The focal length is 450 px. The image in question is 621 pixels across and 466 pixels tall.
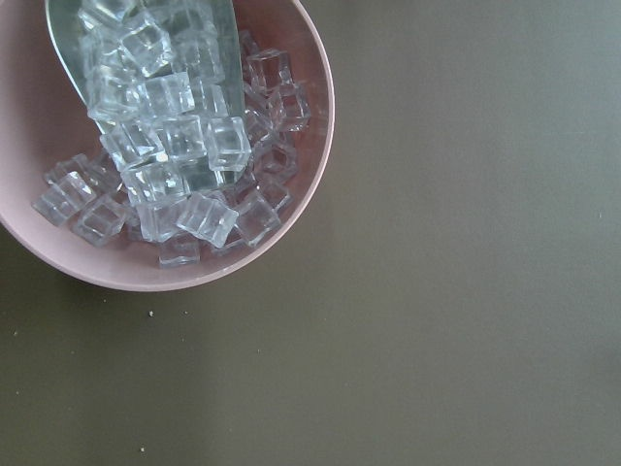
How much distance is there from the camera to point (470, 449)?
339 millimetres

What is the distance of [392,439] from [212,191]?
227mm

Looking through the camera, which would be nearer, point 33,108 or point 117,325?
point 33,108

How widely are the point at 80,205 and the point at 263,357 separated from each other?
164 millimetres

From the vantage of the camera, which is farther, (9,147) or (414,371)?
(414,371)

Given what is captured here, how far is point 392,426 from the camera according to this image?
1.106ft

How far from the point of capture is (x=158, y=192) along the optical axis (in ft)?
0.84

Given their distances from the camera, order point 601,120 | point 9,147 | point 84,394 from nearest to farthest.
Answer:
point 9,147
point 84,394
point 601,120

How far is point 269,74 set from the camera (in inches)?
11.41

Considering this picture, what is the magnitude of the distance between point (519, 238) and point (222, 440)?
0.27 metres

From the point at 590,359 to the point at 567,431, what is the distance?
0.190 ft

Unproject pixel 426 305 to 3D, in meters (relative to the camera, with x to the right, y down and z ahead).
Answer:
(0.087, 0.056, 0.341)

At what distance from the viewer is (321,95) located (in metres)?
0.26

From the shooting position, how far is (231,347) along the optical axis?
1.093 ft

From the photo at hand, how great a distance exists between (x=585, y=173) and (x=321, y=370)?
0.26m

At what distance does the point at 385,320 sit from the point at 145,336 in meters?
0.18

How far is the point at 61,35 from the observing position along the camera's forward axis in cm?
23.8

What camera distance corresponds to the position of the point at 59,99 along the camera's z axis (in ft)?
0.97

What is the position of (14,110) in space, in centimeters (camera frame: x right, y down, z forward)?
(-17.6, -7.2, 26.5)

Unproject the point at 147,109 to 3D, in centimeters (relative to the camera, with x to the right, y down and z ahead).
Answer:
(-9.0, -6.7, 24.5)

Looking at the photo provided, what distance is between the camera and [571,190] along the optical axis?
350 mm

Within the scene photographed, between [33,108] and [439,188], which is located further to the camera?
[439,188]

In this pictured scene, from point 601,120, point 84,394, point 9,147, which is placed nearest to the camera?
point 9,147
